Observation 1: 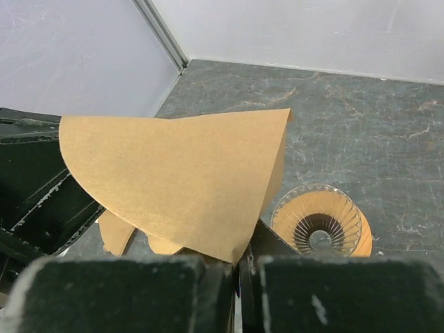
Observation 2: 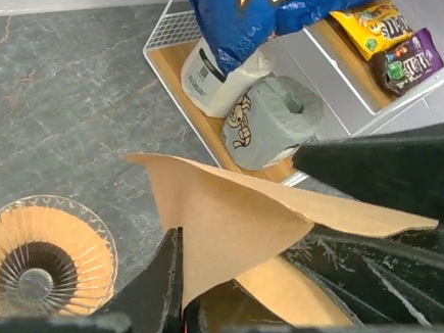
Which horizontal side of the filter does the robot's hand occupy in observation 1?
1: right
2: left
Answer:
2
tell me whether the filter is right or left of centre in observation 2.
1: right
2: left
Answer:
2
